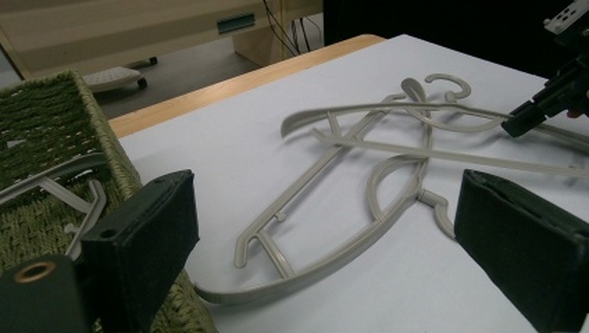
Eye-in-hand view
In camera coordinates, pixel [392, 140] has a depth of 0.386m.
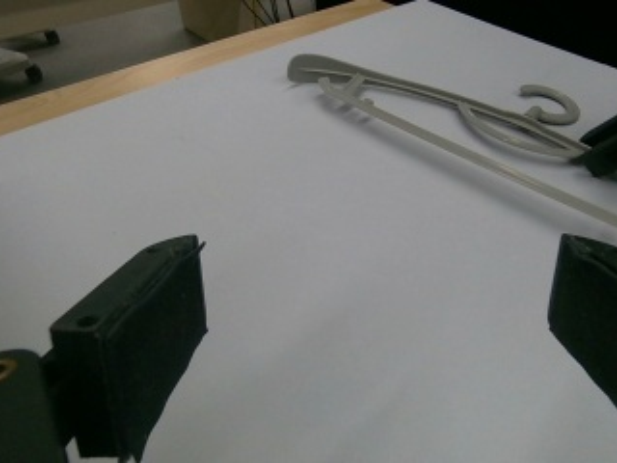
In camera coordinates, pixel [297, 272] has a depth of 0.257m.
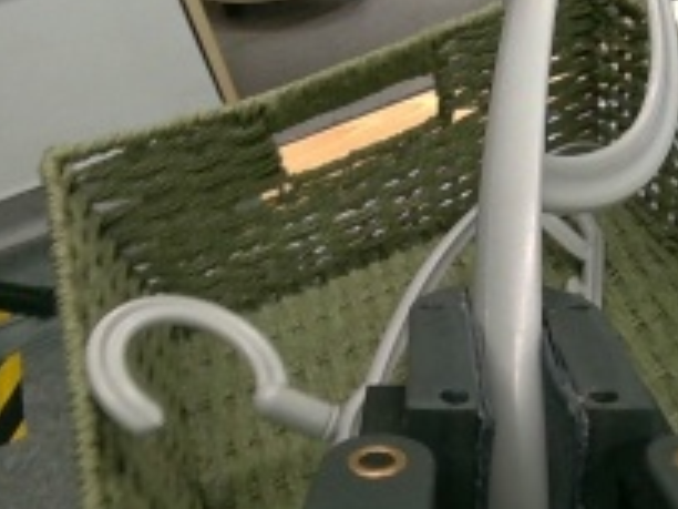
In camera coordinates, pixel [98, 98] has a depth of 1.401m.
